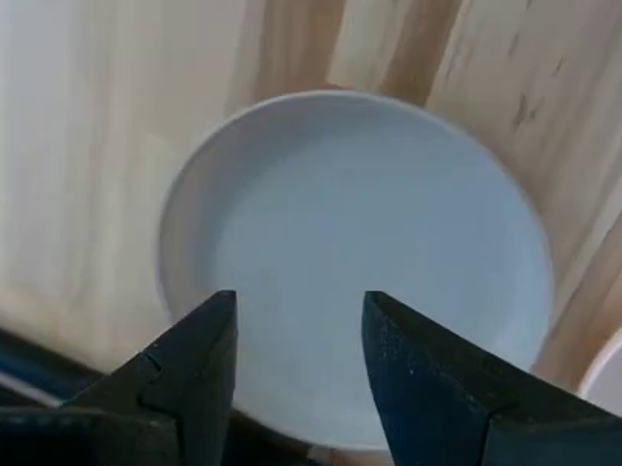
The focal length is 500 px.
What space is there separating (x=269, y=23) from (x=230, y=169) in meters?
0.069

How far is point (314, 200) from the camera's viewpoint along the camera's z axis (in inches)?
9.45

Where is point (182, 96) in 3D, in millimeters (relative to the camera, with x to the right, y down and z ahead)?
(-64, -67, 238)

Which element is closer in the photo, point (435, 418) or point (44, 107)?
point (435, 418)

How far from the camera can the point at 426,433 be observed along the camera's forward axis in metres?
0.078

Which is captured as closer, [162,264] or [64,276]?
[162,264]

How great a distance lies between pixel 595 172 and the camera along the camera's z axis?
21.1 cm

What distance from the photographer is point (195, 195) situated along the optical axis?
24.4 centimetres

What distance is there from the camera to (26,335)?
32.7cm

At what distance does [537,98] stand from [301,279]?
13.4 cm

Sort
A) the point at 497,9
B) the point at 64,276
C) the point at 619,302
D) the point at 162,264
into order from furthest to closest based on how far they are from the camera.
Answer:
1. the point at 64,276
2. the point at 162,264
3. the point at 619,302
4. the point at 497,9

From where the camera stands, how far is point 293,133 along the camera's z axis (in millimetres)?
225

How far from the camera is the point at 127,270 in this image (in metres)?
0.285

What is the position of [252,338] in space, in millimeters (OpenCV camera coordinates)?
(-34, 59, 277)

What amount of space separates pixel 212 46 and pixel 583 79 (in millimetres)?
155

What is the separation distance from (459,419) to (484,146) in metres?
0.169

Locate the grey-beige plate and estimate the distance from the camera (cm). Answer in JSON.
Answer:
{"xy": [357, 247], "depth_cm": 24.4}

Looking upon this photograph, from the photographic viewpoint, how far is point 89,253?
0.288 metres
